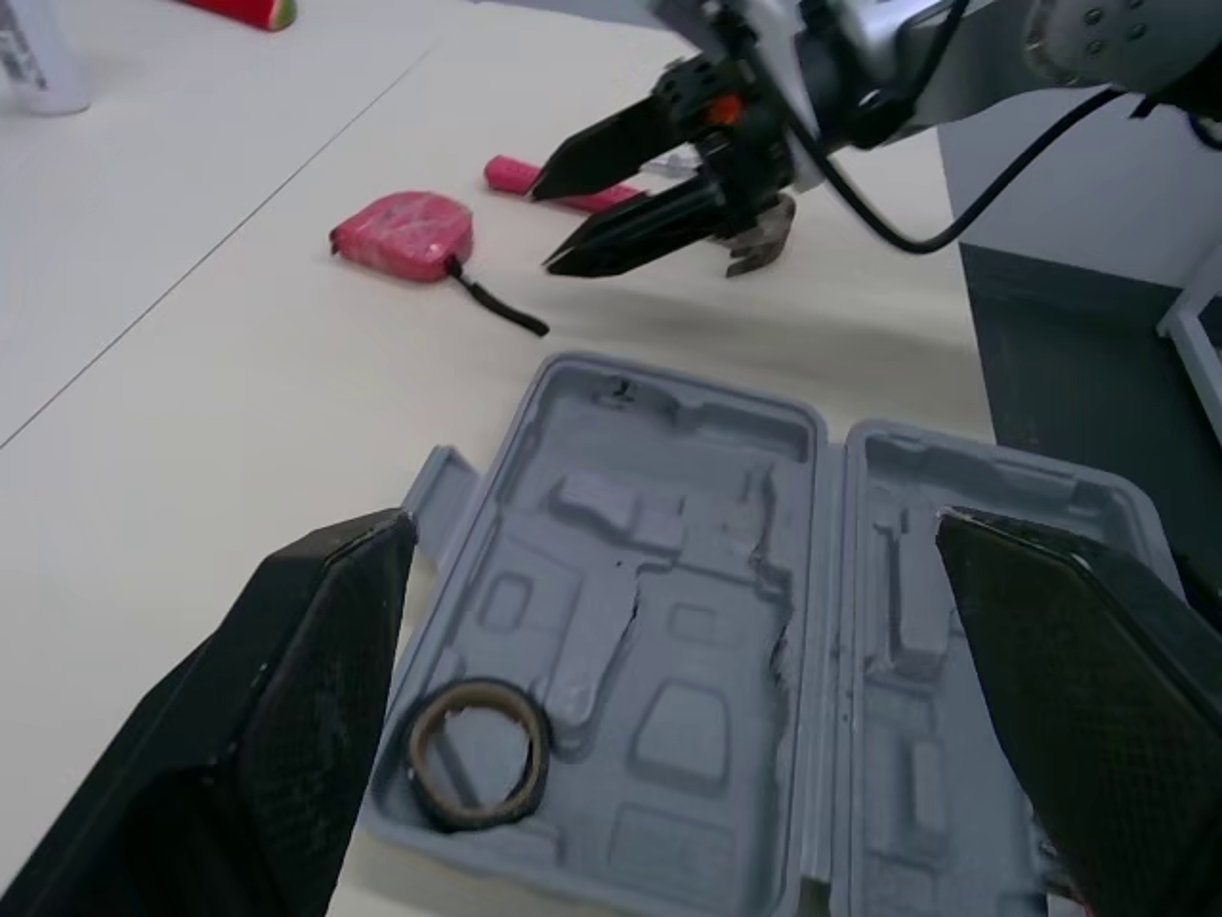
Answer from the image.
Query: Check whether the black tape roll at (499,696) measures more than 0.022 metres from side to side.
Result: yes
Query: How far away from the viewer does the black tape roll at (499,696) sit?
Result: 0.220 metres
